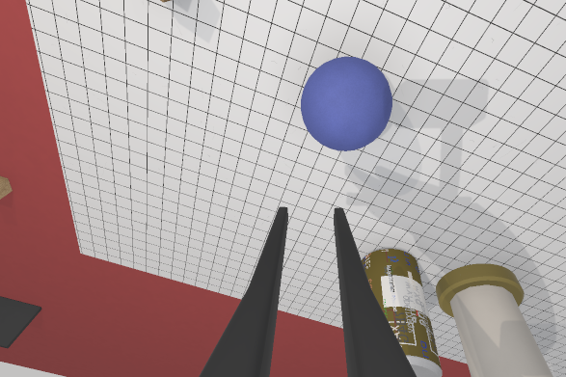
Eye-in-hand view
sideways + vertical offset from gripper axis to the can
(Unit: inches) Answer in JSON. Use signs: + is right and down.
Answer: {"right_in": 3.4, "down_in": 5.6}
Tell me which way, left or right, the TCP should go for the ball. Answer in JSON.
Answer: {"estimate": "right"}
What is the projected distance from the fingertips to the point at x=239, y=44 along the approach direction? (Unit: inches) Answer in JSON.
Answer: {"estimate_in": 4.7}
The point at x=289, y=8, left of the hand or right of it? Answer in JSON.
Answer: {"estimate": "left"}
